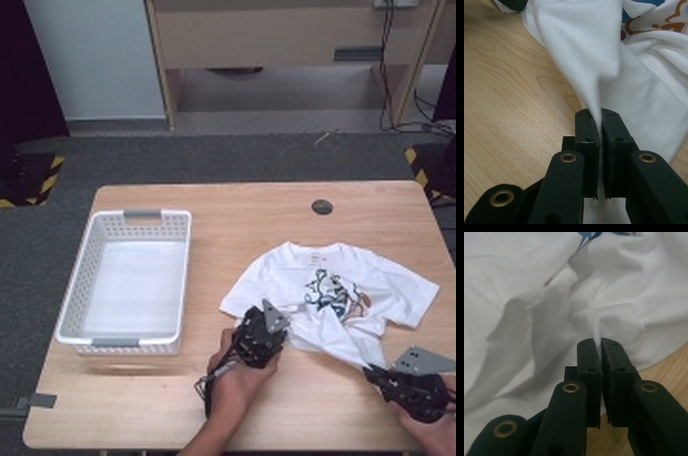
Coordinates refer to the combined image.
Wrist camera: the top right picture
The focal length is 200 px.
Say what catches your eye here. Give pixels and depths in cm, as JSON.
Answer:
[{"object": "white T-shirt", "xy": [641, 79], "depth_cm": 14.0}]

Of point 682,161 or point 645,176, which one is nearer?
point 645,176

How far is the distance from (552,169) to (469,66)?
0.14 metres

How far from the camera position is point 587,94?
105 mm

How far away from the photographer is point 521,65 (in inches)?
6.35

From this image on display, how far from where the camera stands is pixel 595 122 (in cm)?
9.6

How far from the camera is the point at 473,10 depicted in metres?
0.20

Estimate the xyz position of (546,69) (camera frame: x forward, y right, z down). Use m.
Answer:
(0.158, -0.023, -0.033)

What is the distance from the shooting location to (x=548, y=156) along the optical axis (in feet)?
0.40

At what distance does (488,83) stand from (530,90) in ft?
0.11

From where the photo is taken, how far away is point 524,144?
0.13 m

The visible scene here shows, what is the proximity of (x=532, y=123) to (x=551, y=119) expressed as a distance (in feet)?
0.04

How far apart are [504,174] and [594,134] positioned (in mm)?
66

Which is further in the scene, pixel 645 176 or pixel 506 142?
pixel 506 142

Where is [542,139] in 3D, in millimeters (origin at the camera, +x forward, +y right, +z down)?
(128, -21, 17)

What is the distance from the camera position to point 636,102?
0.426ft

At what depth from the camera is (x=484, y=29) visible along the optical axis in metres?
0.19

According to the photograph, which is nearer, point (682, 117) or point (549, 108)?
point (682, 117)
